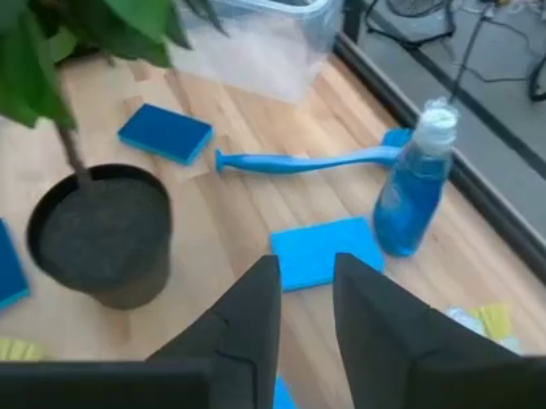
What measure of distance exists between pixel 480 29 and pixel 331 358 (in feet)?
7.488

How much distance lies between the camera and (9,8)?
0.115 metres

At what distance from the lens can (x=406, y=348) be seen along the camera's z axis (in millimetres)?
64

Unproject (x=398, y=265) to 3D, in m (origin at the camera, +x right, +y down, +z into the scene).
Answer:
(0.128, 0.062, 0.440)

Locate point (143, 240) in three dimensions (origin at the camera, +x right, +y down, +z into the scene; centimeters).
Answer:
(-10.9, 3.0, 36.1)

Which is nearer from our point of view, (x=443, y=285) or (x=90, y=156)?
(x=443, y=285)

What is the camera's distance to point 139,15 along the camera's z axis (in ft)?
0.401

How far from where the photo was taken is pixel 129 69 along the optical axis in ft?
2.077

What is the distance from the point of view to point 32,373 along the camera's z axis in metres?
0.034

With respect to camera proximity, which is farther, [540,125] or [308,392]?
[540,125]

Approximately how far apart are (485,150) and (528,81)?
1.720ft

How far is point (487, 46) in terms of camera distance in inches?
81.45

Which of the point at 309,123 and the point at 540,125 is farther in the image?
the point at 540,125

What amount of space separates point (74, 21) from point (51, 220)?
0.255 metres

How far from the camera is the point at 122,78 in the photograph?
2.036 ft

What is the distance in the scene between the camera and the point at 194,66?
61.2cm

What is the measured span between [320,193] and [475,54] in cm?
192.2

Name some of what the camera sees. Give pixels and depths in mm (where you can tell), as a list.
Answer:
- sponge [326, 249]
- blue brush [304, 163]: 497 mm
- bottle [411, 189]: 375 mm
